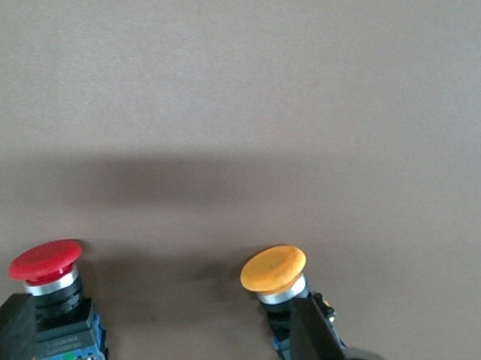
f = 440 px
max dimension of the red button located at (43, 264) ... 3.8cm
